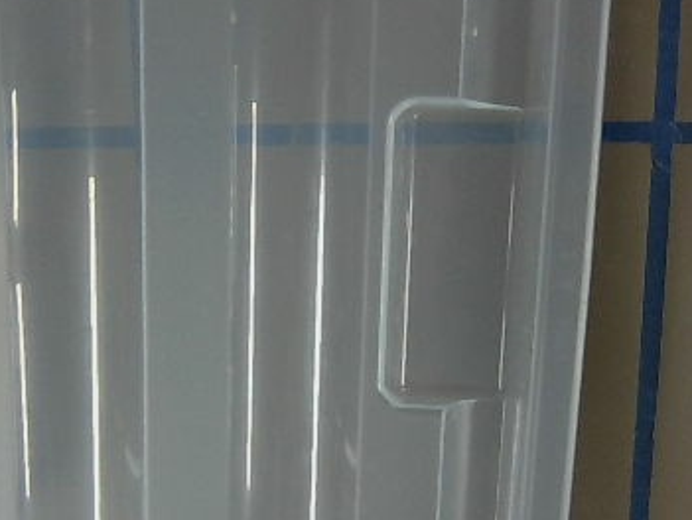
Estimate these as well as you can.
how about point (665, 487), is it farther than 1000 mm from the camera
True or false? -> false
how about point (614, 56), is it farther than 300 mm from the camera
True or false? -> true
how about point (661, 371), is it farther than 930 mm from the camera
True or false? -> false
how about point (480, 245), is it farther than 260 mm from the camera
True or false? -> true
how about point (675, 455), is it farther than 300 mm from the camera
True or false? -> true
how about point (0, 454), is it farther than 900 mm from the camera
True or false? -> false
